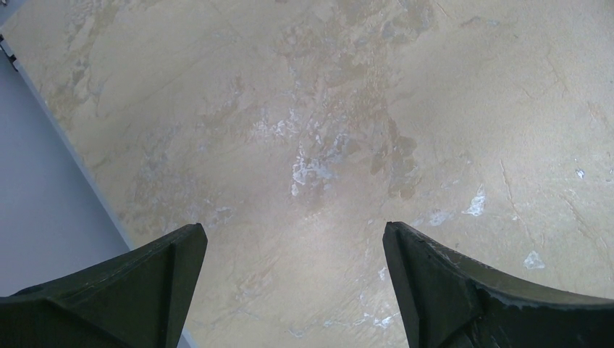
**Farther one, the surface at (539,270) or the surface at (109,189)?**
The surface at (109,189)

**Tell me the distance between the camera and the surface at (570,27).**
258 millimetres

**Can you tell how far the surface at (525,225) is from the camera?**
273 millimetres

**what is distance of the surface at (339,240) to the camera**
303 millimetres

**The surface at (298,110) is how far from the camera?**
302 millimetres

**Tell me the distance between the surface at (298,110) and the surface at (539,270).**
262 millimetres

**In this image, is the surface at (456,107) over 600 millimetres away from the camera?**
Nope

